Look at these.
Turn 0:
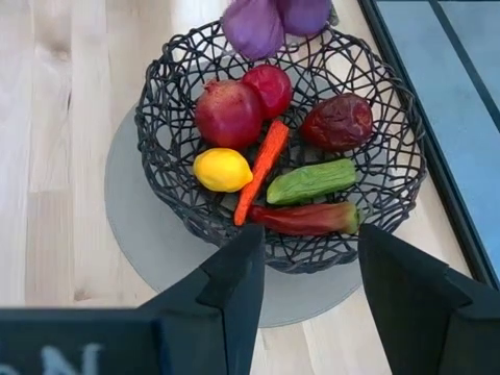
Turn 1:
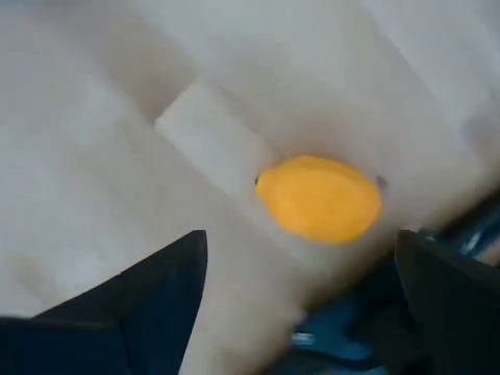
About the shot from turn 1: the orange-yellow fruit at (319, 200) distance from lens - 18cm
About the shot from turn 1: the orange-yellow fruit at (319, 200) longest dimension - 7cm
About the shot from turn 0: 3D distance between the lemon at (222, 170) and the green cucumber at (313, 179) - 11cm
